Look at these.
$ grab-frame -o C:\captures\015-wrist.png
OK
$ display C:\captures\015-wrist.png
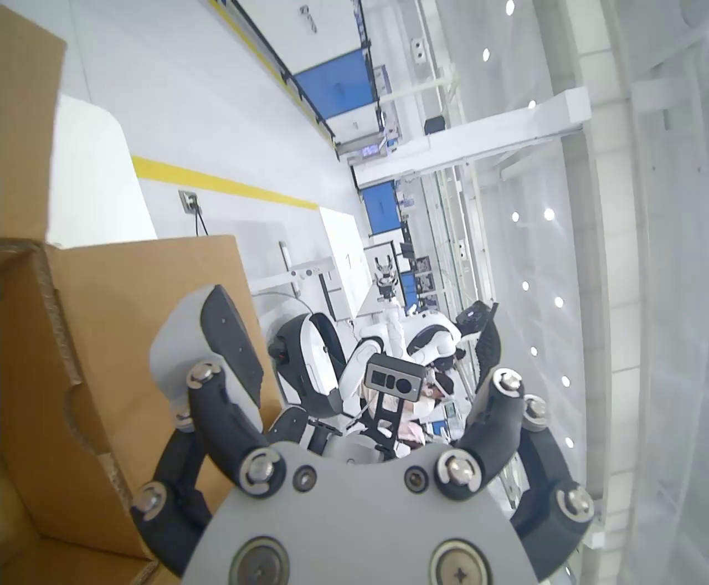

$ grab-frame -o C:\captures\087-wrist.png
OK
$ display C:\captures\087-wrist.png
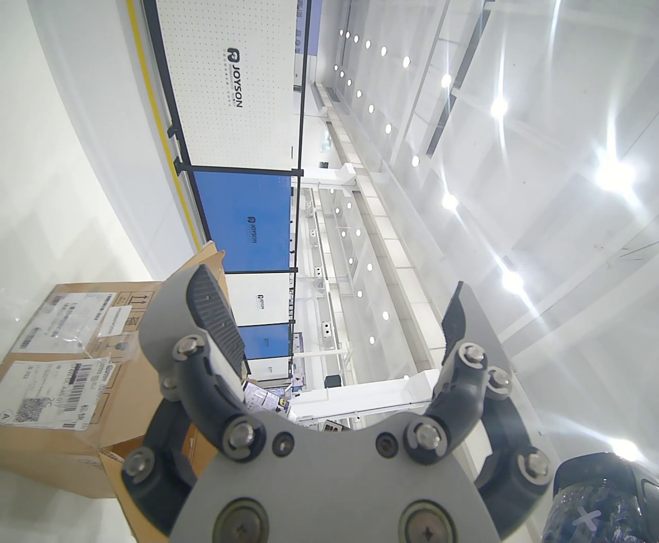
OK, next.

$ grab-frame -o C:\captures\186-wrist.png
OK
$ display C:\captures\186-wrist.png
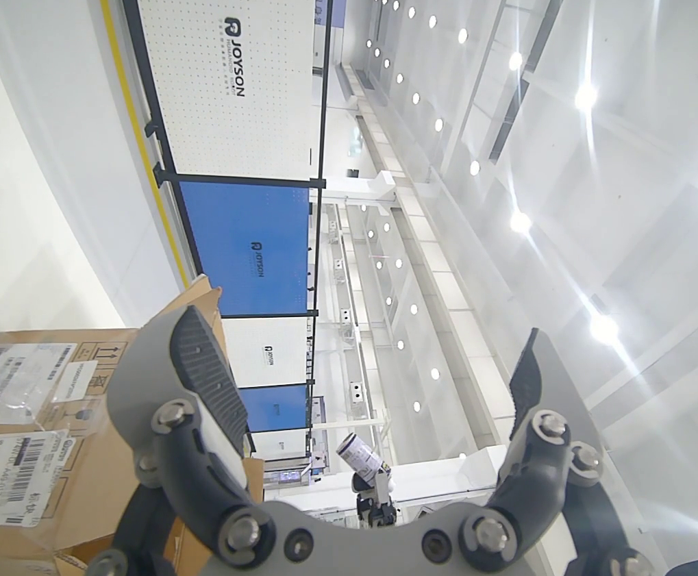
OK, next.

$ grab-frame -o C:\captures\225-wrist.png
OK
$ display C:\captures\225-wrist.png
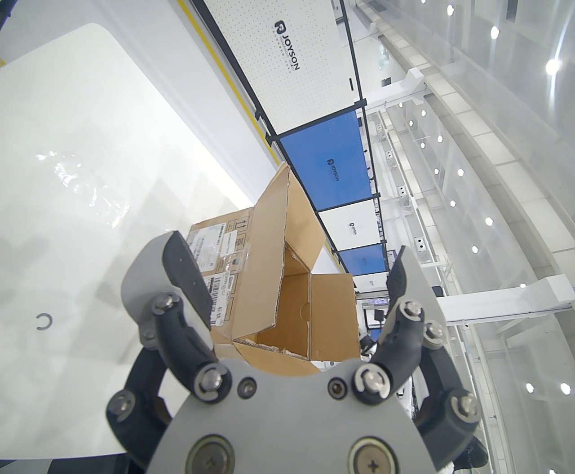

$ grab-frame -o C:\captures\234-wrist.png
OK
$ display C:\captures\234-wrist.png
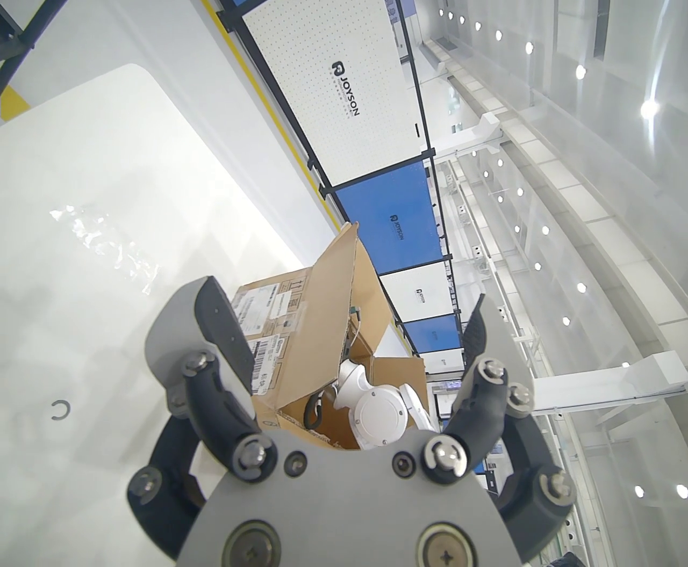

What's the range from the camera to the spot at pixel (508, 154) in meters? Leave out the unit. 6.44
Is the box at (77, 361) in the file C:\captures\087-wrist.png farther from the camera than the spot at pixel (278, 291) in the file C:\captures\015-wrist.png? no
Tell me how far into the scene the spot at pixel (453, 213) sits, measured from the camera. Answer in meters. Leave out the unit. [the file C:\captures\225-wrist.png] 6.22
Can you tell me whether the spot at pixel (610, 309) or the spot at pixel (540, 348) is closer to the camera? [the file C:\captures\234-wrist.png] spot at pixel (610, 309)
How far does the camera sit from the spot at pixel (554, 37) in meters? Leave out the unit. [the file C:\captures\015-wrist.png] 3.59
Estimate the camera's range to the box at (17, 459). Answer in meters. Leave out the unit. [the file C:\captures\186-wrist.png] 0.26
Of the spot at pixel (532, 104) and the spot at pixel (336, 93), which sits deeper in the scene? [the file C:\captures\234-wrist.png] spot at pixel (532, 104)
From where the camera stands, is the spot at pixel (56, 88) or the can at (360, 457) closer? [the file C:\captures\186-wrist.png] can at (360, 457)
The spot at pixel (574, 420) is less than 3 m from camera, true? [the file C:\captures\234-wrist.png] no
